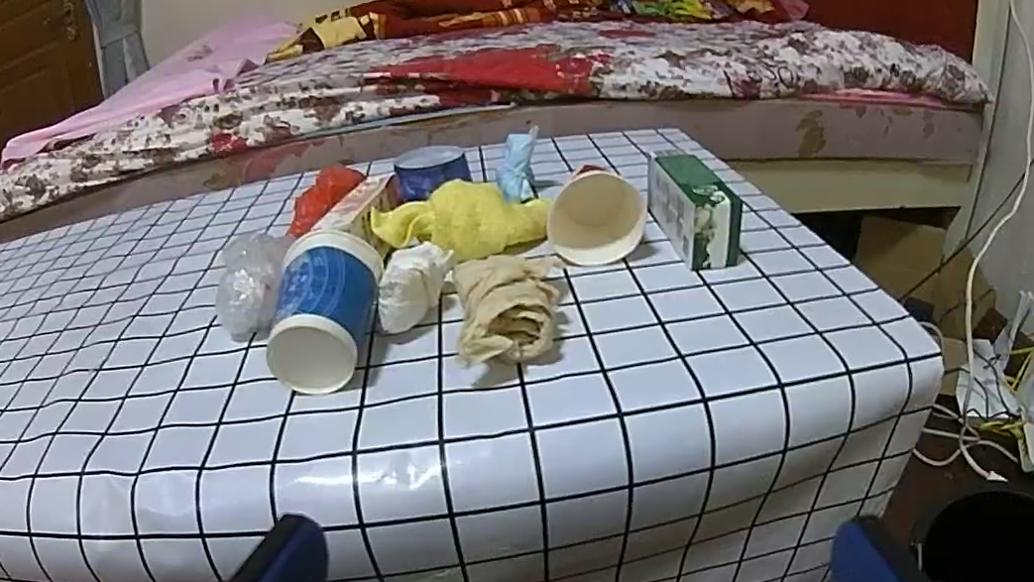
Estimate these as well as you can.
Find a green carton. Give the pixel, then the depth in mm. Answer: 697,210, 406 mm
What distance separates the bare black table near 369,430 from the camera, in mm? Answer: No bare black table visible.
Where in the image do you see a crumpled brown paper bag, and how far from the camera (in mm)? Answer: 509,311, 331 mm
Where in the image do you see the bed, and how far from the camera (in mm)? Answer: 593,73, 788 mm
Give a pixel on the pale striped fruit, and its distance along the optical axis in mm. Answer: Can't see any pale striped fruit.
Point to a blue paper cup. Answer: 325,301
